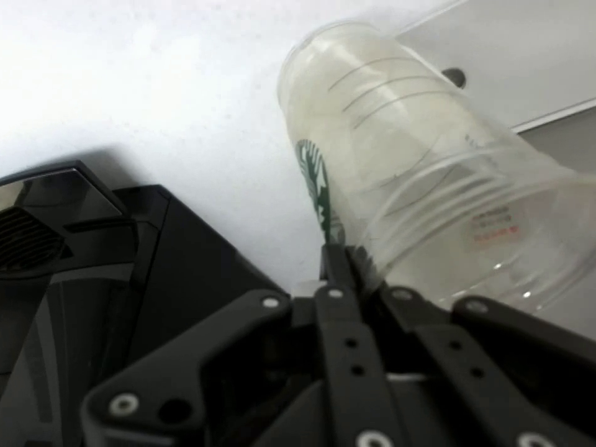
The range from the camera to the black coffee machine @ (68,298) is 12.9 inches.
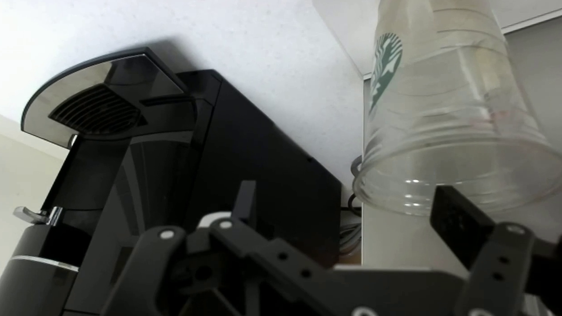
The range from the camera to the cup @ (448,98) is 5.9 inches.
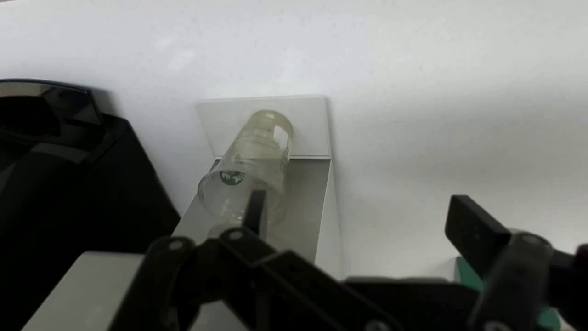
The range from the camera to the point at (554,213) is 19.7 inches.
